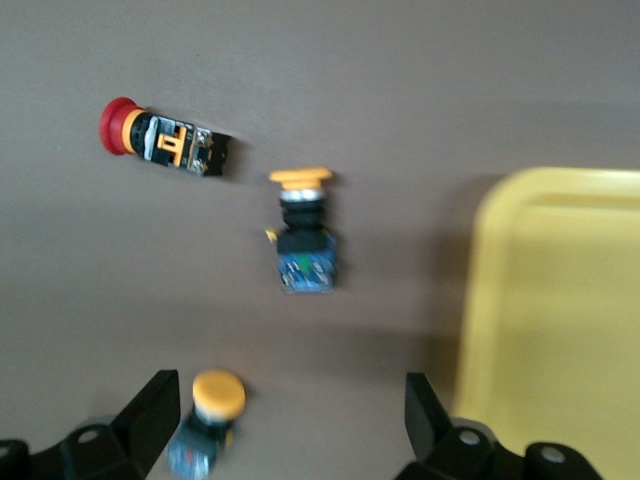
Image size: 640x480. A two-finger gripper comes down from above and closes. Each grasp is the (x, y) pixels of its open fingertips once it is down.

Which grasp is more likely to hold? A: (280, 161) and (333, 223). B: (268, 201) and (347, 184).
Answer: B

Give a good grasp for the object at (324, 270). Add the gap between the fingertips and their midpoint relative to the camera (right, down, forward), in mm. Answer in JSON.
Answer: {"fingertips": [[261, 230], [348, 228]], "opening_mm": 60, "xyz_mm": [-12, -8, 264]}

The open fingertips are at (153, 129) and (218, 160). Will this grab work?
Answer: No

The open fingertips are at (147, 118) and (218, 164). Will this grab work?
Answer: No

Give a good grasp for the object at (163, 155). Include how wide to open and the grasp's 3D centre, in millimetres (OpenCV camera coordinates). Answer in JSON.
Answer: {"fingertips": [[166, 177], [180, 103]], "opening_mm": 52, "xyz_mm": [-102, -69, 264]}

